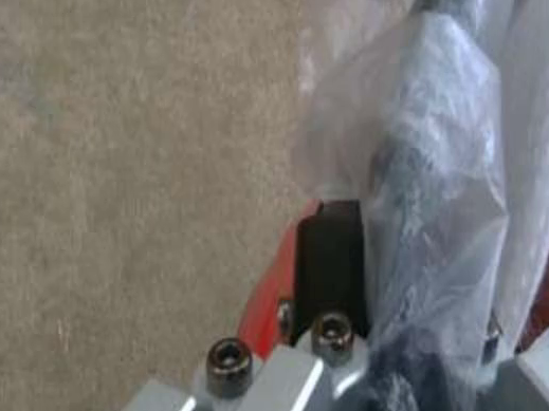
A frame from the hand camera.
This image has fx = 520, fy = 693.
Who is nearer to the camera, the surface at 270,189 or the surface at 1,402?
the surface at 1,402
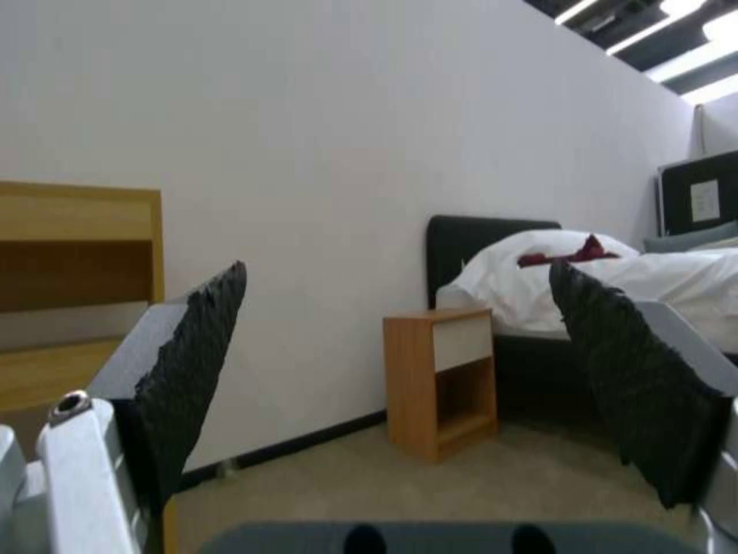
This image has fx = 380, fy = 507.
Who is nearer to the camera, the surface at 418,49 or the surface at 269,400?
the surface at 269,400
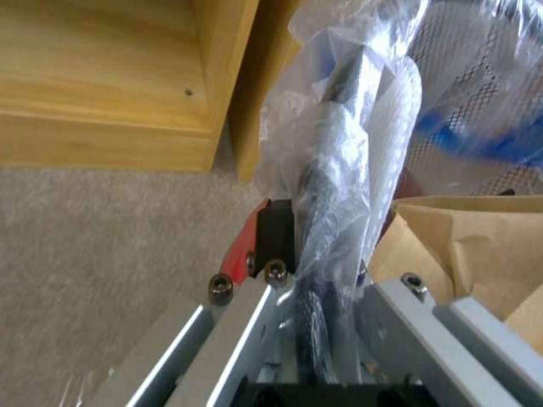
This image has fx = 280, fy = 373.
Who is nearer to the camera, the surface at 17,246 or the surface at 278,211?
the surface at 278,211
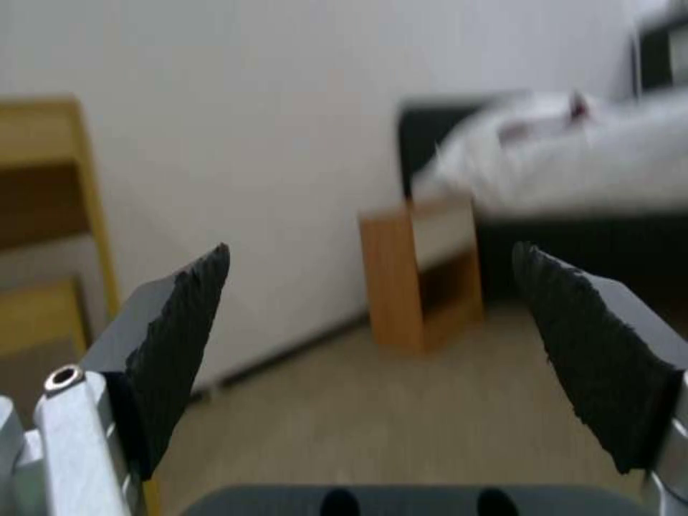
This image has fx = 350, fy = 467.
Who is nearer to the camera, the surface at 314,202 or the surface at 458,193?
the surface at 458,193
